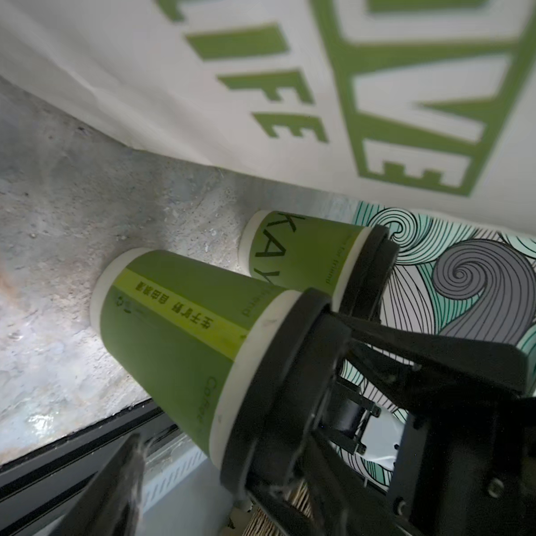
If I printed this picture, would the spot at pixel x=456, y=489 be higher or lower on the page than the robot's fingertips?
lower
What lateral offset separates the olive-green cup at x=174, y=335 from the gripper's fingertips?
left by 2.2 cm
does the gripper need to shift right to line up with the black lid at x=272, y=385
yes
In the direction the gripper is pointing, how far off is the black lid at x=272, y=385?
roughly 1.5 cm
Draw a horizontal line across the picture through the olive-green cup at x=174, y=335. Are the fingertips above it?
no
